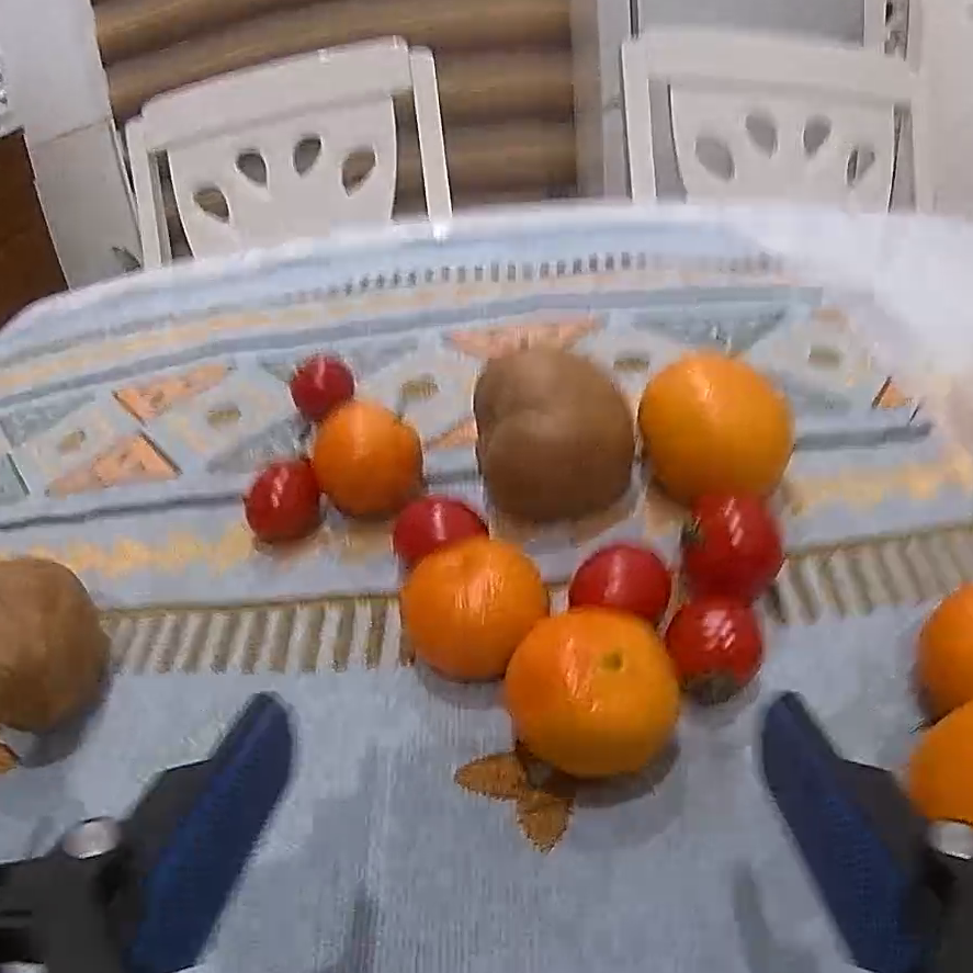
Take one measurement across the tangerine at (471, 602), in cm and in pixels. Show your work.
Actual span ~ 4.1 cm
Endpoints: (427, 664), (513, 545)
Span in pixels = sqrt((513 - 427)**2 + (664 - 545)**2) = 147 px
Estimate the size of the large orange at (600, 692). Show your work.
Actual span ~ 4.3 cm
Endpoints: (505, 692), (678, 692)
Span in pixels = 678 - 505 = 173 px
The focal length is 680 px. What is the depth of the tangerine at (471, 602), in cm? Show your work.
Depth = focal length * actual span / span in pixels = 680 * 4.1 / 147 = 19.0 cm
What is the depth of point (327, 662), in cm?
20.2
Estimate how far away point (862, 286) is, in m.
0.411
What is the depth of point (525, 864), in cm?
15.1
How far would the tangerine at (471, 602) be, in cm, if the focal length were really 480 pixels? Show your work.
Depth = focal length * actual span / span in pixels = 480 * 4.1 / 147 = 13.4 cm
